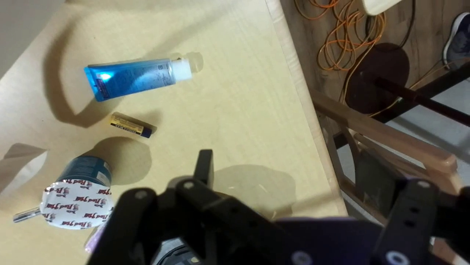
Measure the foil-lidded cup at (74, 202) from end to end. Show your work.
Actual size: about 10.9 cm
Edges: (74, 158), (74, 229)
Size in the image = 229 - 158 = 71 px
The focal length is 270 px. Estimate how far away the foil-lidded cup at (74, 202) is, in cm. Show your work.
Distance from the camera = focal length * actual size / size in the image = 270 * 10.9 / 71 = 41.5 cm
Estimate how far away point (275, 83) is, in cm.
47.1
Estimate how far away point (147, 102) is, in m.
0.43
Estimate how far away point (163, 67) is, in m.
0.39
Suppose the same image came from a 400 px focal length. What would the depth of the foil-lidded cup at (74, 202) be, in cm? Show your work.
Distance from the camera = focal length * actual size / size in the image = 400 * 10.9 / 71 = 61.4 cm
